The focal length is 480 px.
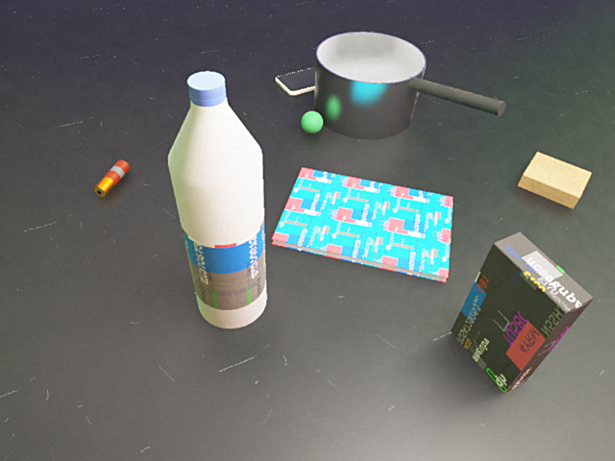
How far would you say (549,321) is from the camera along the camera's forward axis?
0.446 meters

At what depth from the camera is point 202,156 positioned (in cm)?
41.4

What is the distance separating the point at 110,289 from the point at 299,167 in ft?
1.186

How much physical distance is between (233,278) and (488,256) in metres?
0.272

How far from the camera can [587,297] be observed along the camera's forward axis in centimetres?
43.8

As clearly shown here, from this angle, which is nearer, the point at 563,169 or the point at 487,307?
the point at 487,307

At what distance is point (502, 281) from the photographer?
1.598 ft

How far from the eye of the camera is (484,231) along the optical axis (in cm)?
72.6

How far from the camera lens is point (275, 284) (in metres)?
0.640

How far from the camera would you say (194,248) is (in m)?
0.494

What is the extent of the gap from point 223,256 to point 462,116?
65.5 cm

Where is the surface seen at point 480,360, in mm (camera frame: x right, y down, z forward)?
(205, 154, 562)

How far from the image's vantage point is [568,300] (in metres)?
0.434

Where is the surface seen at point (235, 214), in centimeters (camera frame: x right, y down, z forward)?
(-6.8, -1.5, 45.5)

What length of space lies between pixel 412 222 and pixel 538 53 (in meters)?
0.729

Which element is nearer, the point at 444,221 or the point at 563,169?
the point at 444,221
